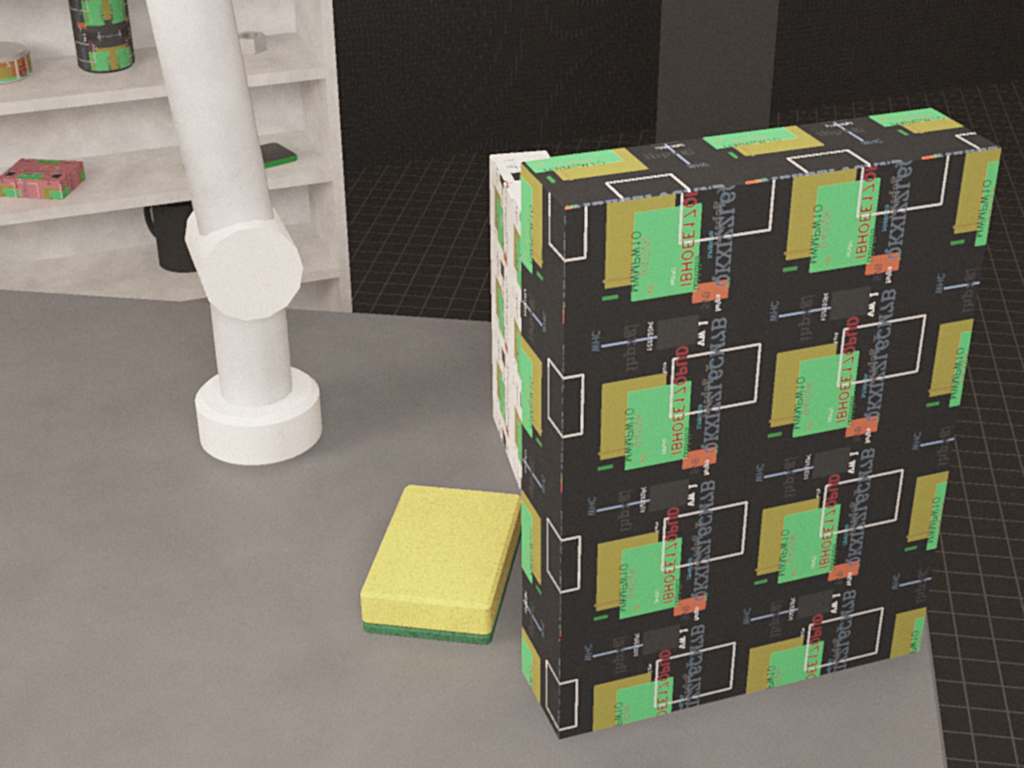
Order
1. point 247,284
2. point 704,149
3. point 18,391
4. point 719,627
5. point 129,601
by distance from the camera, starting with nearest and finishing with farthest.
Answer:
point 704,149 < point 719,627 < point 129,601 < point 247,284 < point 18,391

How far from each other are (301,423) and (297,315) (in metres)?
0.199

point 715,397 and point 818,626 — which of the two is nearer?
point 715,397

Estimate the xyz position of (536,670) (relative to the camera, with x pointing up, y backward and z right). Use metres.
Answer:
(-0.139, -0.721, 0.012)

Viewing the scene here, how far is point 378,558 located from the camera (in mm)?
787

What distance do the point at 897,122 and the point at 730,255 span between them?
0.111 m

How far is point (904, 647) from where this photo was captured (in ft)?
2.469

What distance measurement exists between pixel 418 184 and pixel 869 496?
2577 millimetres

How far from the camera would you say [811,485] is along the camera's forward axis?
680 millimetres

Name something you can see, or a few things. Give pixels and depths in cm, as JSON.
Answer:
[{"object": "sponge", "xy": [443, 565], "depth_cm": 78.2}]

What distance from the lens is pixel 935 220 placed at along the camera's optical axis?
63.2cm

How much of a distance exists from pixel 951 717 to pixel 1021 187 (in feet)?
5.688

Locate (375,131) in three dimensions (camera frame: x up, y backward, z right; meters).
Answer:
(0.553, -3.262, -0.299)

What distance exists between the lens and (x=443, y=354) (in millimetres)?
1041

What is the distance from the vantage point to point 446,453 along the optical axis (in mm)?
927

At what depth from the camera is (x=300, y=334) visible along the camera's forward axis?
106.8 cm

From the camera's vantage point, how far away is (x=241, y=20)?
6.816ft

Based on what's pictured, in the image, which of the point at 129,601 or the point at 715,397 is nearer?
the point at 715,397
